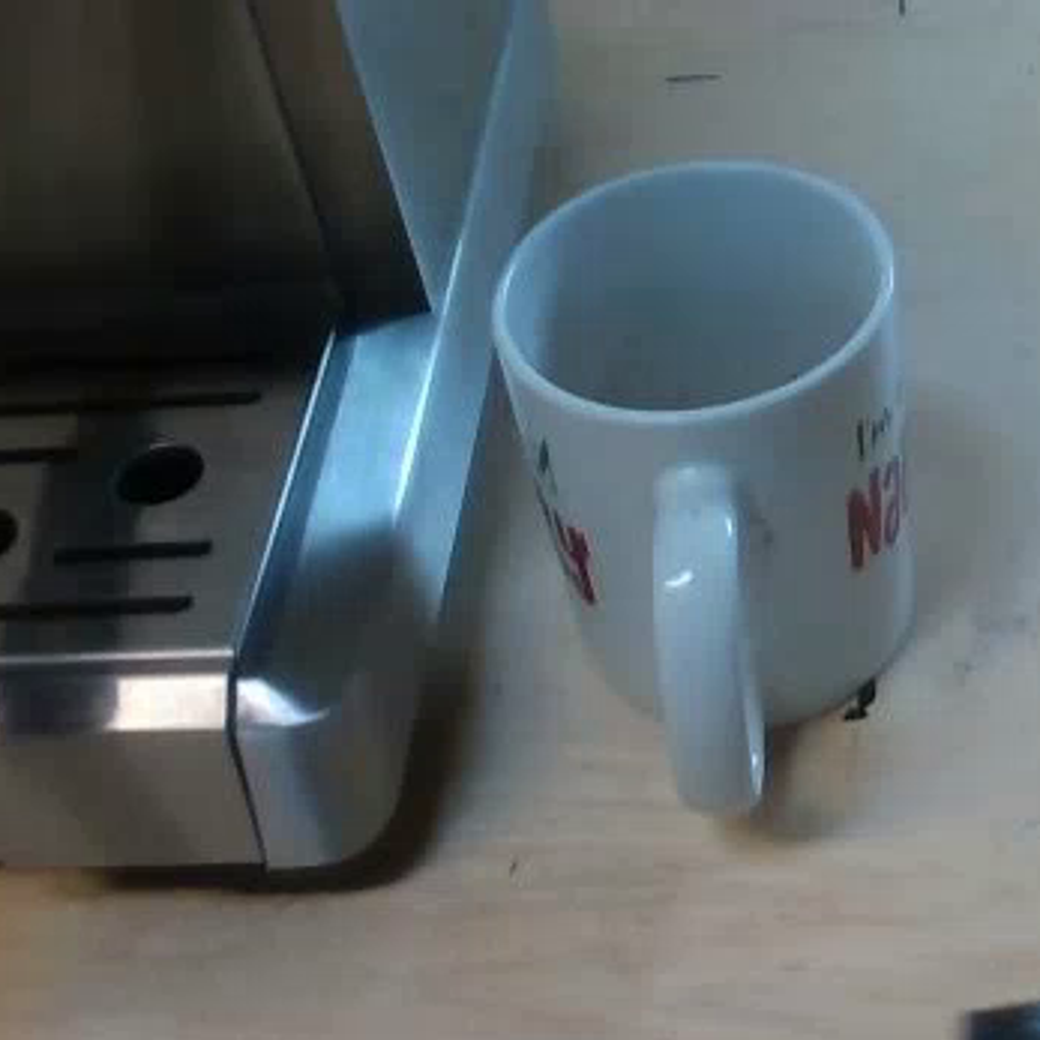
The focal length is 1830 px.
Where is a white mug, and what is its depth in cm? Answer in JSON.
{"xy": [705, 451], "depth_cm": 35.0}
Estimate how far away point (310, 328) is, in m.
0.435
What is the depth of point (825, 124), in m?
0.564
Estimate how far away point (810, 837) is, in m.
0.399
